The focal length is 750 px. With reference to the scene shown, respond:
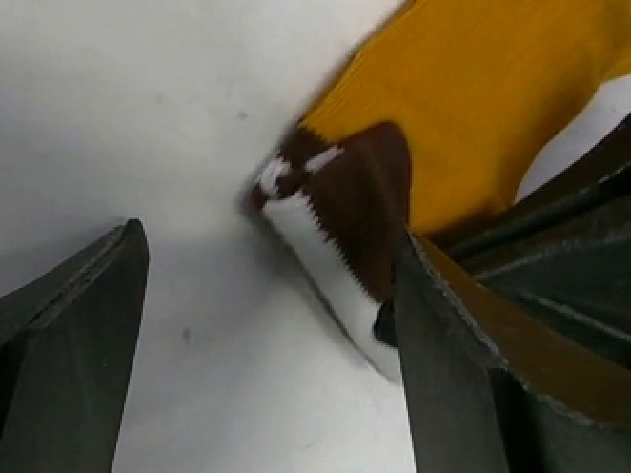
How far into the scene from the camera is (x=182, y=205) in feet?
0.523

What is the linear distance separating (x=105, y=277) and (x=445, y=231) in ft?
0.378

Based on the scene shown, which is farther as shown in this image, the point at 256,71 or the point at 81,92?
the point at 256,71

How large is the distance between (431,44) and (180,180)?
3.13 inches

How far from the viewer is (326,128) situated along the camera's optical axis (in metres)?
0.177

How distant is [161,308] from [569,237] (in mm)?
98

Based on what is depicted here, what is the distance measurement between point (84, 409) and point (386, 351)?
0.328 feet

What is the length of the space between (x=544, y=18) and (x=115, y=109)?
0.143 metres

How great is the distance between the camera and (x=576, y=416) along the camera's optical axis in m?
0.065

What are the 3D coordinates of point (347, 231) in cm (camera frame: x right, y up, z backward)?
(0.7, 0.1, -17.4)

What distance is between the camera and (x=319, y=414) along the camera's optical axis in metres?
0.213

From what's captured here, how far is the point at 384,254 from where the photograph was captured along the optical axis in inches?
7.13

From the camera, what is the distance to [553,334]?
0.095 meters

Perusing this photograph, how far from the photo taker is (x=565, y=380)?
0.264ft

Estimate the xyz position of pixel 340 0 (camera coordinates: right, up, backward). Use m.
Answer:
(0.006, 0.056, -0.173)

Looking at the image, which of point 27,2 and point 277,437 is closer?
point 27,2

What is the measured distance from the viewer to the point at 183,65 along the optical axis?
0.490 feet

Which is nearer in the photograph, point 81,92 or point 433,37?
point 81,92

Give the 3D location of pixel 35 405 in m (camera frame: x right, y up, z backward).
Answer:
(-0.034, -0.020, -0.091)

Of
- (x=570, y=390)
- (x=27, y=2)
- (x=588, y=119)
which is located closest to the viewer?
(x=570, y=390)

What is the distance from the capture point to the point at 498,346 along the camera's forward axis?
0.299 feet

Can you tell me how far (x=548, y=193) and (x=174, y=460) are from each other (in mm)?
116

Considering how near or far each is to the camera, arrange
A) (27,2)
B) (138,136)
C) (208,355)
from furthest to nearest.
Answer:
1. (208,355)
2. (138,136)
3. (27,2)
